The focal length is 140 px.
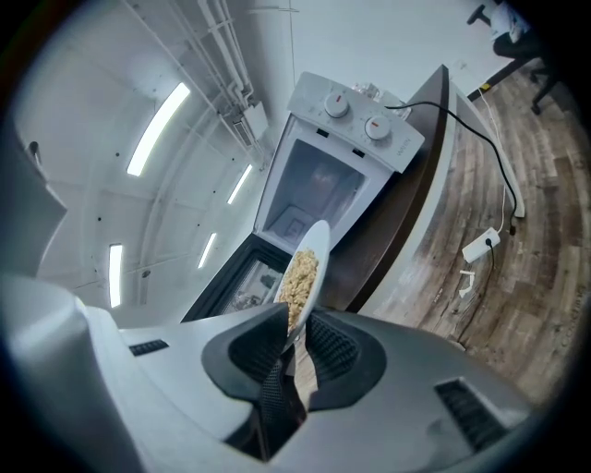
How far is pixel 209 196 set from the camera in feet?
11.042

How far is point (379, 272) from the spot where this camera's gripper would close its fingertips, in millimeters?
160

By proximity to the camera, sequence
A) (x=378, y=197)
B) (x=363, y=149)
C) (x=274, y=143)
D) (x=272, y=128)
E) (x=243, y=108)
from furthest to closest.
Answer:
(x=274, y=143), (x=272, y=128), (x=243, y=108), (x=378, y=197), (x=363, y=149)

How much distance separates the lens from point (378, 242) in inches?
8.49

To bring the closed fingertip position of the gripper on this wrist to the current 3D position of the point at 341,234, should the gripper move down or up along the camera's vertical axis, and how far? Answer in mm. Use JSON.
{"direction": "up", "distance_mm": 52}

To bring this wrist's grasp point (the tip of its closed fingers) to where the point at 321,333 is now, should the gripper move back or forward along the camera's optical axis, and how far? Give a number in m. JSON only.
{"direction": "back", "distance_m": 0.027}

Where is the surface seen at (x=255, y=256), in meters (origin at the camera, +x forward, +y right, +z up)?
(0.387, -0.118, -0.065)

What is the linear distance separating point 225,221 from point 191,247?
55.48 inches

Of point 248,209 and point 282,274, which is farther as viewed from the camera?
point 248,209

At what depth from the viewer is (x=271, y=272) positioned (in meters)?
0.380

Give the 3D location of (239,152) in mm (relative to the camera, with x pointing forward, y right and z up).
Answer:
(3440, -1594, 2268)

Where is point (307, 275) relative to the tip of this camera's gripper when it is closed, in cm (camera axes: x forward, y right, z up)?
(1.4, 1.6, 1.6)

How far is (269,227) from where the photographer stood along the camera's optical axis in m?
0.449

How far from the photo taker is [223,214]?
4355 millimetres

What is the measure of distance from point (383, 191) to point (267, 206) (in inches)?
11.36

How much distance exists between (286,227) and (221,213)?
175.09 inches

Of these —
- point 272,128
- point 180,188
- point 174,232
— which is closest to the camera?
point 180,188

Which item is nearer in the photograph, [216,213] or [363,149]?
[363,149]

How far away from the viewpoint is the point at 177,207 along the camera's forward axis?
2542 mm

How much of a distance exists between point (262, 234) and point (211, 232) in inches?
183.15

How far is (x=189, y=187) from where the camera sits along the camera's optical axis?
2.588 m

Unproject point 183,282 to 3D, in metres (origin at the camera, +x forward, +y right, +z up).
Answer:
(3.873, -3.883, -1.672)

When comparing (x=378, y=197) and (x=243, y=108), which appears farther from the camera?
(x=243, y=108)

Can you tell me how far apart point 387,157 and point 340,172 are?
0.993 feet

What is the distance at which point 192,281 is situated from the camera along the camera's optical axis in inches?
165.86

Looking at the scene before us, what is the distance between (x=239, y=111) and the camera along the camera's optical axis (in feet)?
6.960

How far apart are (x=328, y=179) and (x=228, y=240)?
5042 mm
